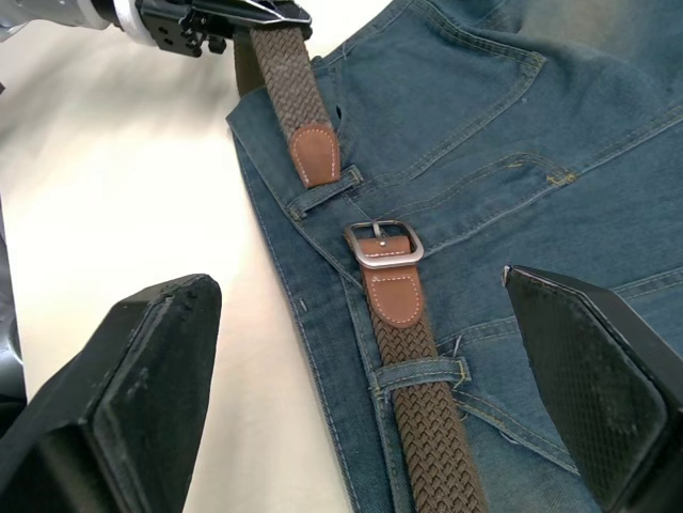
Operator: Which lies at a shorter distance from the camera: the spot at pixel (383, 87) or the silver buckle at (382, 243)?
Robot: The silver buckle at (382, 243), by the look of it.
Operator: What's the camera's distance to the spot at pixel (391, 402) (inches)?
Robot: It's roughly 7.9 inches from the lens.
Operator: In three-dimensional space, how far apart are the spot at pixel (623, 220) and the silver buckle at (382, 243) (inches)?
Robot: About 6.4 inches, straight-line.
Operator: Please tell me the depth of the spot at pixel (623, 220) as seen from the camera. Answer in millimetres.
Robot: 267 millimetres from the camera.
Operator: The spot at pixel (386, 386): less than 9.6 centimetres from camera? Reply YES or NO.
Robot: NO
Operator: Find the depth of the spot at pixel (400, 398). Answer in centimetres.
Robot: It's 19.6 centimetres away.
